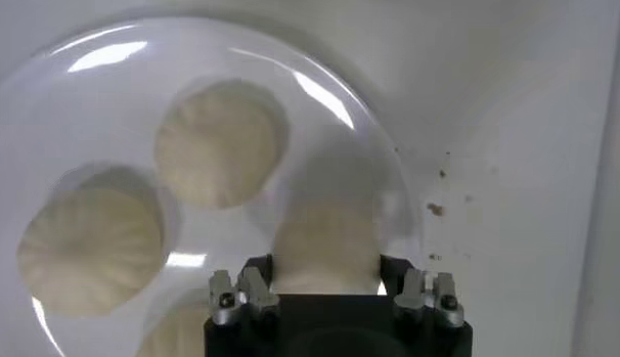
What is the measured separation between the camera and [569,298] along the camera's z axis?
26.8 centimetres

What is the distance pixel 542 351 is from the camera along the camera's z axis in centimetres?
27.0

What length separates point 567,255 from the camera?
26.7 cm

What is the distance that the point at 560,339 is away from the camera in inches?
10.52

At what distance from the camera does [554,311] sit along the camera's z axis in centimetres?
26.8

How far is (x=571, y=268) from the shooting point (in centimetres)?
26.8
